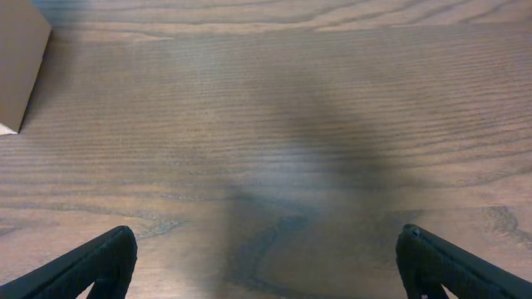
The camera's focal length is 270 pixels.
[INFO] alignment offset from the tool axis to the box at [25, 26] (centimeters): left 22.0 / up 7.1
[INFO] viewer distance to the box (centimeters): 24.6
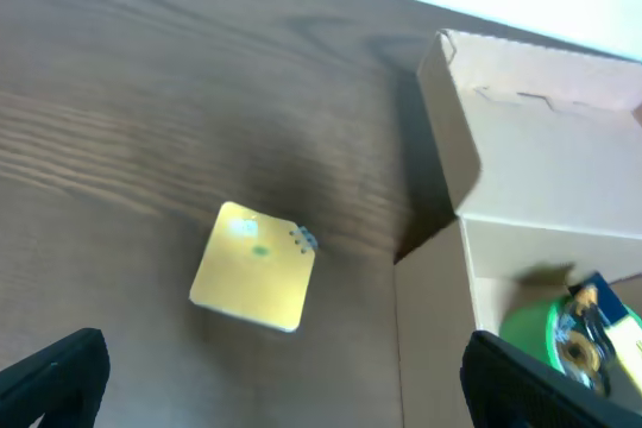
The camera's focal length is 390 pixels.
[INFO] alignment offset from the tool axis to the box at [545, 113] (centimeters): right 19.9 / up 1.4
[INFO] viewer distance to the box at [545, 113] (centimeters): 28.9
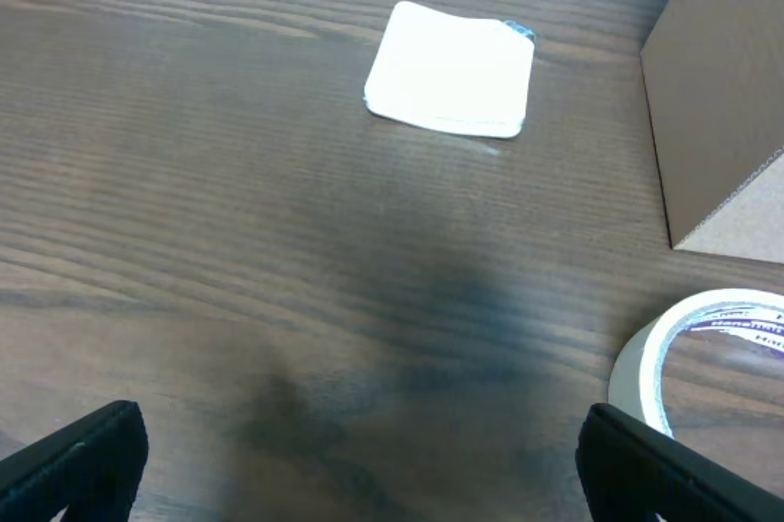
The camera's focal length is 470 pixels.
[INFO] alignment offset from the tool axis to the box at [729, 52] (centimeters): right 14.2 / up 6.6
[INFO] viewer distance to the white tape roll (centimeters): 17.0
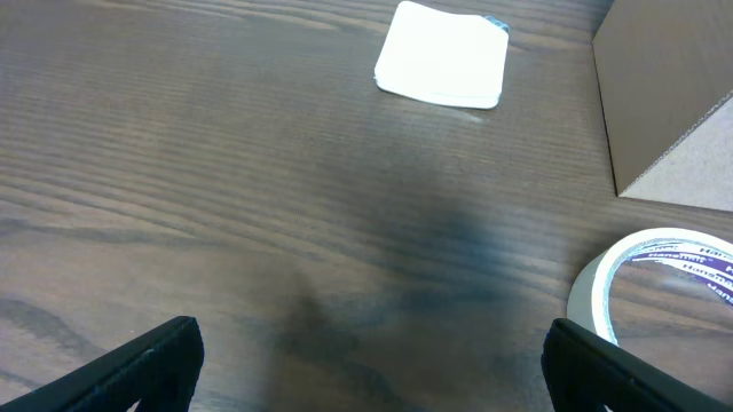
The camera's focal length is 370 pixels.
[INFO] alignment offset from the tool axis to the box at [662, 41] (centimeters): right 14.2 / up 6.6
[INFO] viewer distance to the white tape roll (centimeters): 17.1
